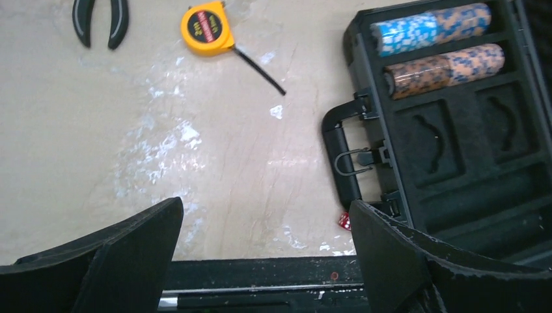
### Can you tell how far the yellow tape measure at [207, 36] is from the camera? I need it in centimeters.
It's about 32.7 cm away.

### Is the yellow tape measure at [207, 36] right of the gripper or left of it?
I'm going with left.

